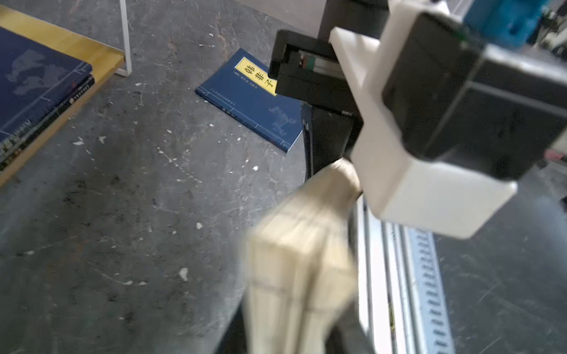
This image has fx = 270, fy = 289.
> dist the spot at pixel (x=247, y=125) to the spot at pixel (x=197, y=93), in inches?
3.9 in
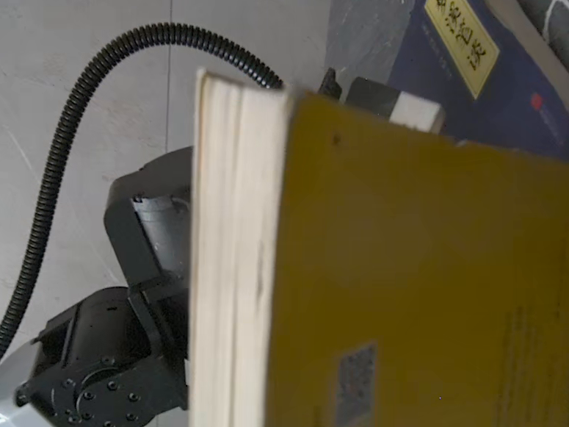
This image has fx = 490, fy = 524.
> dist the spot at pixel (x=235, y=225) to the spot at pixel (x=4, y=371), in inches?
11.3 in
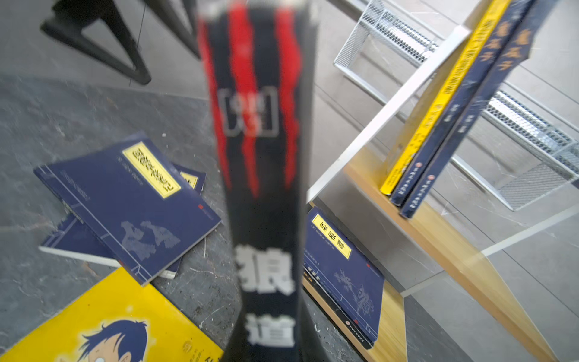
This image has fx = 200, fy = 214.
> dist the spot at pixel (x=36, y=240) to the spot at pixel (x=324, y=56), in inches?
25.5 in
